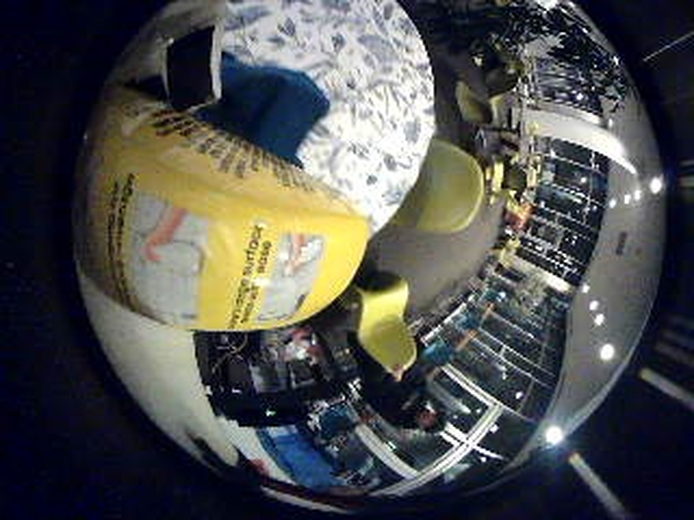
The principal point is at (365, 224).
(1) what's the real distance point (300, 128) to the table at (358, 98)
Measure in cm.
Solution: Around 20 cm
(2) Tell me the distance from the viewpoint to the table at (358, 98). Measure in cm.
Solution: Around 32 cm
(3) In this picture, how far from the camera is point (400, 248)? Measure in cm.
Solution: Around 184 cm
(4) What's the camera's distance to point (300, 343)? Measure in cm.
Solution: Around 96 cm
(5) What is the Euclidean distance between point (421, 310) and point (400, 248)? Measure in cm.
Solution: Around 175 cm
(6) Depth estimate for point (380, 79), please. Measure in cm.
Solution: Around 33 cm
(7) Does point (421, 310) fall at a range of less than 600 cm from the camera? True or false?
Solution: True
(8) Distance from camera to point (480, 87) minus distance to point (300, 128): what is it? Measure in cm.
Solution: Around 170 cm
